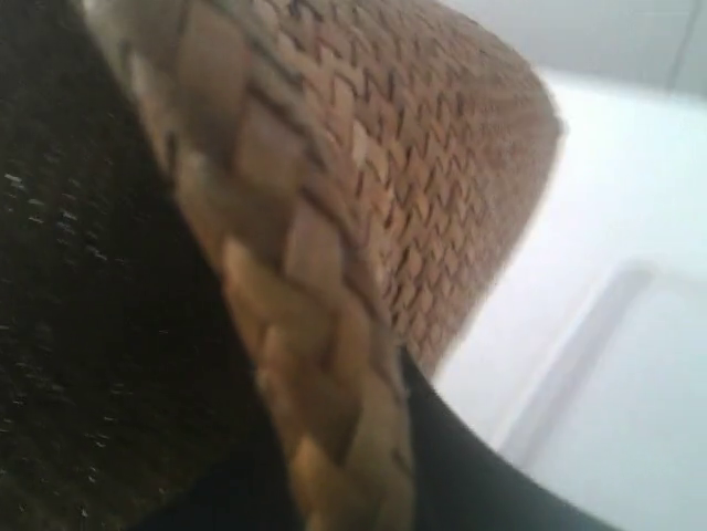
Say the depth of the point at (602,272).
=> about 44.0 cm
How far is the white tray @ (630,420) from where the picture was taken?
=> about 37.4 cm
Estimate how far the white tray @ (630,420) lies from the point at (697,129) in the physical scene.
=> about 29.3 cm
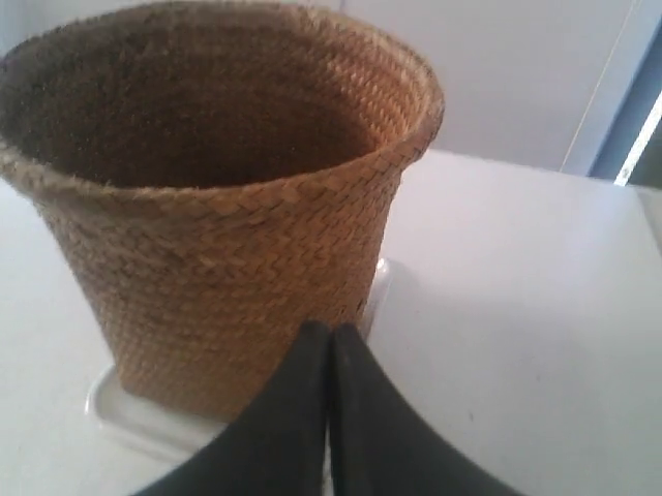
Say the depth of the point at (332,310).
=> about 30.7 cm
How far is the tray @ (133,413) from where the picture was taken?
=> about 39.1 cm
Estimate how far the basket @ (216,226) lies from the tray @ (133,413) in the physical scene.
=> about 24.5 cm
